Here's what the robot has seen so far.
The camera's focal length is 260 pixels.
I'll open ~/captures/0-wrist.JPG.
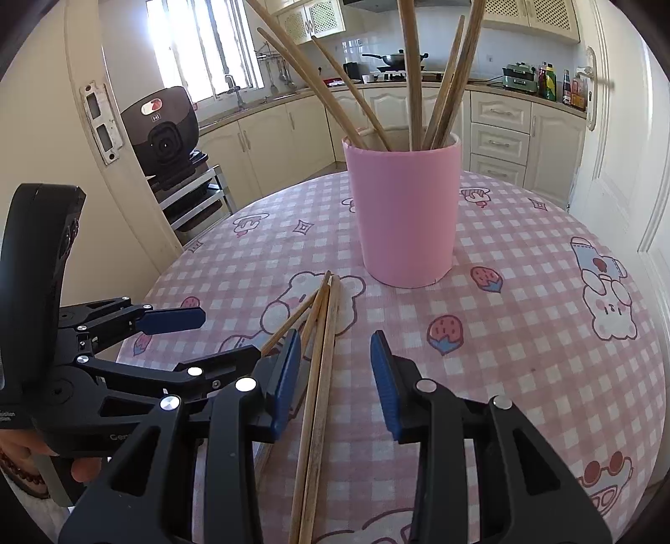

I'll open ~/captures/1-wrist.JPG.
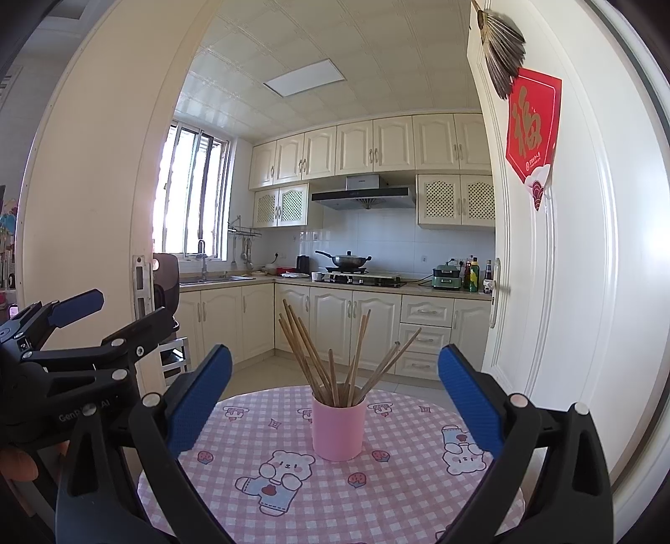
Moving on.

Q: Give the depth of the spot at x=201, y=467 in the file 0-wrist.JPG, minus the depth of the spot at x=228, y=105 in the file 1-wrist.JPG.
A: -1.704 m
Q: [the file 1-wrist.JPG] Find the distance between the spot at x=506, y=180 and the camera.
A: 0.684 m
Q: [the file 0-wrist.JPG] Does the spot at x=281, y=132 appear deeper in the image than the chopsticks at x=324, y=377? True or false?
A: true
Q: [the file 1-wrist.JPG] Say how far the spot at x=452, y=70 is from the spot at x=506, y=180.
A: 1.240 m
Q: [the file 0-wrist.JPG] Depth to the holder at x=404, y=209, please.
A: 0.152 m
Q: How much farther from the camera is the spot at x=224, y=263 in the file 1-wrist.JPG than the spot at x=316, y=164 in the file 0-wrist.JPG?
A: 0.462 m
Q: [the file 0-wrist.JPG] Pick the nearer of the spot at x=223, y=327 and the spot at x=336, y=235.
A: the spot at x=223, y=327
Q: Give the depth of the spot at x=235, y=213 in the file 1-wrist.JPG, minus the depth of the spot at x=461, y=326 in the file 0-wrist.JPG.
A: 2.439 m
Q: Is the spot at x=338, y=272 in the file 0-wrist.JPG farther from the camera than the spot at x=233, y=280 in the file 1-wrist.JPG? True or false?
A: false
